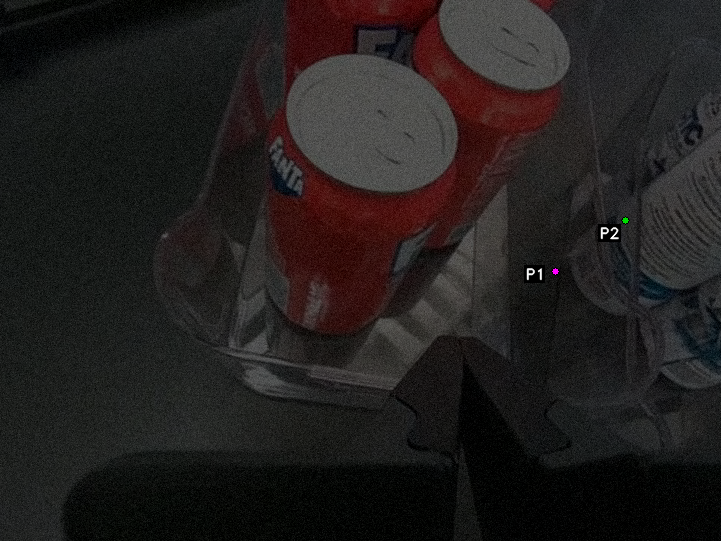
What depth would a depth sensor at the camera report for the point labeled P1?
Depth: 29.2 cm.
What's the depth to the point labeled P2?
The depth is 25.1 cm.
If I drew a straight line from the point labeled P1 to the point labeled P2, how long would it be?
Around 5.5 cm.
